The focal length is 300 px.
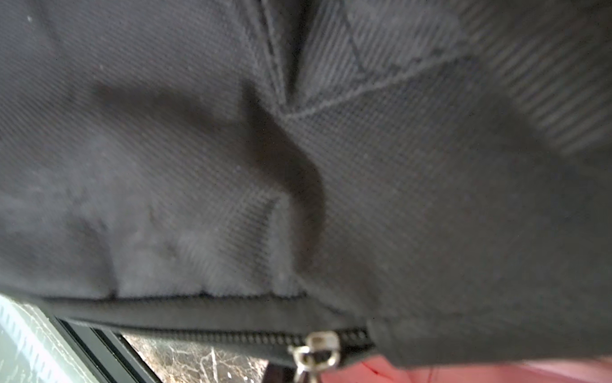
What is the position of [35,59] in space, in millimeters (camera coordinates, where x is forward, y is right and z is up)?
(87, -81, 37)

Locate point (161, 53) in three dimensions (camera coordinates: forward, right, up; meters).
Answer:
(0.074, -0.036, 0.032)

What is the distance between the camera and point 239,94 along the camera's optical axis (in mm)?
68

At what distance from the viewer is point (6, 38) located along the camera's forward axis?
0.090 metres

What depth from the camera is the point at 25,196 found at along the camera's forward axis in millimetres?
88

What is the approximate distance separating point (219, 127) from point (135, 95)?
0.026 metres

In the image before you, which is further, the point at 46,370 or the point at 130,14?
the point at 46,370

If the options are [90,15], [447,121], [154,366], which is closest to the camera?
[447,121]

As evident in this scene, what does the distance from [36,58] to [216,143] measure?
2.69 inches

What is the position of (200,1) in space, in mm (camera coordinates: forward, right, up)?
(69, -24, 40)

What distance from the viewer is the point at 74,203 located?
82mm

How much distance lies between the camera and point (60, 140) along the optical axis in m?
0.082

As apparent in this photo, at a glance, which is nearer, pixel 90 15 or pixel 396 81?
pixel 396 81

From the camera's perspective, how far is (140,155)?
2.87 inches

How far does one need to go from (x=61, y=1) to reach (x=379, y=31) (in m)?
0.090

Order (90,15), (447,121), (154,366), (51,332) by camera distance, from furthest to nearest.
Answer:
1. (51,332)
2. (154,366)
3. (90,15)
4. (447,121)

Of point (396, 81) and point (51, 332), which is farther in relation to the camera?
point (51, 332)

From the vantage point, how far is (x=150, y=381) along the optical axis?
0.236m

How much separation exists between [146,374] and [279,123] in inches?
10.36

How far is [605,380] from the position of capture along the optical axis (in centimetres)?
10.4

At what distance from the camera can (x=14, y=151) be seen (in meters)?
0.088

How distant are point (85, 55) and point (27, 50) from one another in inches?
0.99
